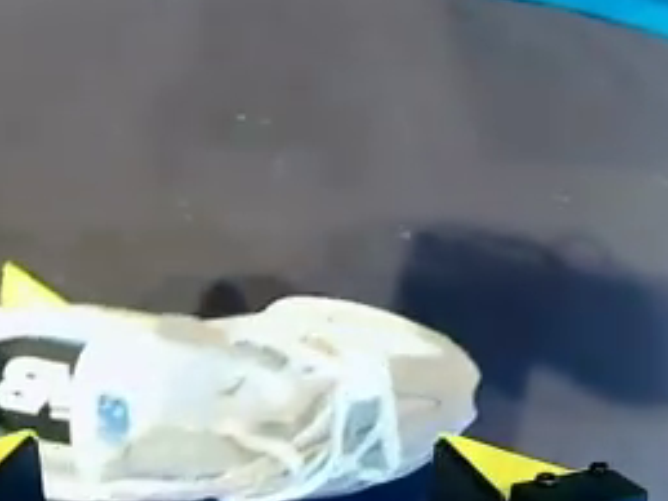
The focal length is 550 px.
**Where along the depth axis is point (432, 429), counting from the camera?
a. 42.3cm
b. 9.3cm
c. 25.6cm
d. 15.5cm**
c. 25.6cm

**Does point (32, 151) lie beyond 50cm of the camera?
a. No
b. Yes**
a. No

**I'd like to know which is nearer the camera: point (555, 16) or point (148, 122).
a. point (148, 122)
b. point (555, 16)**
a. point (148, 122)

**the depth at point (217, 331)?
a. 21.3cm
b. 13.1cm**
a. 21.3cm

